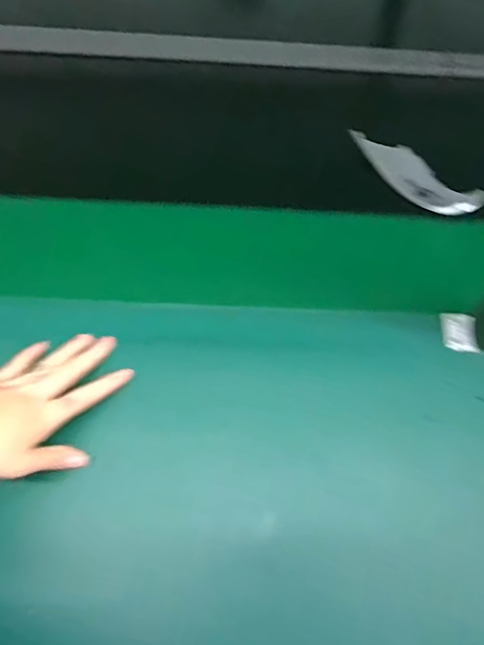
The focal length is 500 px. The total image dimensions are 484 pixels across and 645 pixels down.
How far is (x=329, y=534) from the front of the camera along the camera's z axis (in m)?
0.59

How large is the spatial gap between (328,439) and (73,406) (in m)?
0.30

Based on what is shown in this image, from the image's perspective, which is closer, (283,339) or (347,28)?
(283,339)

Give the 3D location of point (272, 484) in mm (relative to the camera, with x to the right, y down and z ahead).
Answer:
(43, 204, 643)

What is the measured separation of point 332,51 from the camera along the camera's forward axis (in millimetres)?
735

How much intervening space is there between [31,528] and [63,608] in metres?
0.10

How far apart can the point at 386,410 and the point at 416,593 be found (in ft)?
0.62

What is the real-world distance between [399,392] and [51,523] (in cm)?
43.8

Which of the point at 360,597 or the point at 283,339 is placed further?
the point at 283,339

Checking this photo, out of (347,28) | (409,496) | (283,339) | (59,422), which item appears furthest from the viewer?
(347,28)

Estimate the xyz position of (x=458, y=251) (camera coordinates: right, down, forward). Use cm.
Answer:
(25.5, -8.4, 55.2)

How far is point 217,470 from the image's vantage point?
667mm

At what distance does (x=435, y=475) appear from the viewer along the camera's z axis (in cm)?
51.6

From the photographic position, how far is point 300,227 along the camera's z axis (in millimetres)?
659

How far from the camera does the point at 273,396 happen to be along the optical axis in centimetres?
66.4

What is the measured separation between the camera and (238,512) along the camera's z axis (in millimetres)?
647

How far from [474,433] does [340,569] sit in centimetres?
22.4

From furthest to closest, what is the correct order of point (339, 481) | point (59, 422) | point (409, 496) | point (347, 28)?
point (347, 28) → point (339, 481) → point (409, 496) → point (59, 422)

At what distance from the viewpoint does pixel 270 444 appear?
25.78 inches

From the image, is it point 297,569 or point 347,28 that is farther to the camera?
point 347,28

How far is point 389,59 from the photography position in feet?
2.35

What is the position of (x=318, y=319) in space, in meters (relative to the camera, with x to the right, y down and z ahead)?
(0.104, -0.005, 0.647)

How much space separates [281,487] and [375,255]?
318mm
